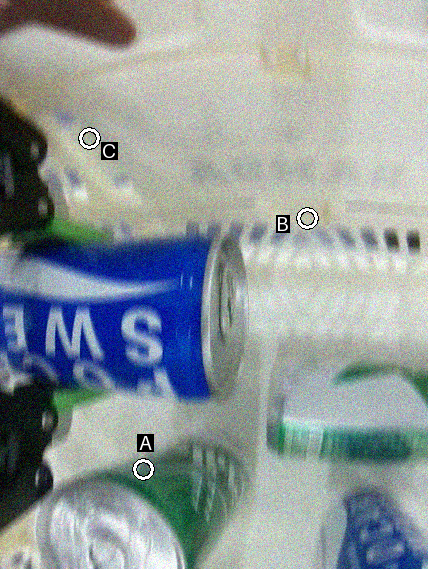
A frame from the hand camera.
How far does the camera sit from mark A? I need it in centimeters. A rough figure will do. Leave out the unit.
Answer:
11
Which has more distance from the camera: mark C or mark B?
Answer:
mark B
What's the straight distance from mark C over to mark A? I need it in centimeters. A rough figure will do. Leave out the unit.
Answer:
11
